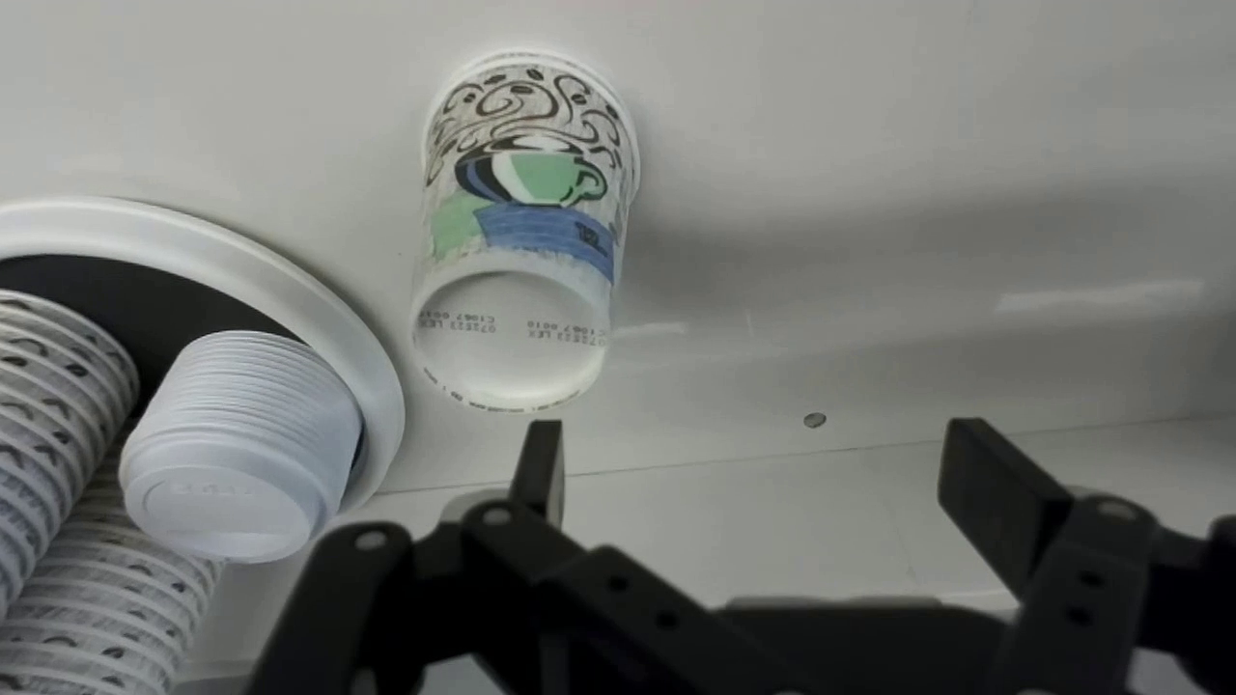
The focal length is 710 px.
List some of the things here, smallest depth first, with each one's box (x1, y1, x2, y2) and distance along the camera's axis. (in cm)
patterned paper cup: [411, 53, 639, 412]; 22.7 cm
white plastic lid stack: [120, 331, 362, 563]; 29.7 cm
white round container: [0, 197, 407, 511]; 30.0 cm
white plastic lid stack: [0, 444, 222, 695]; 30.4 cm
white plastic lid stack: [0, 290, 139, 615]; 30.7 cm

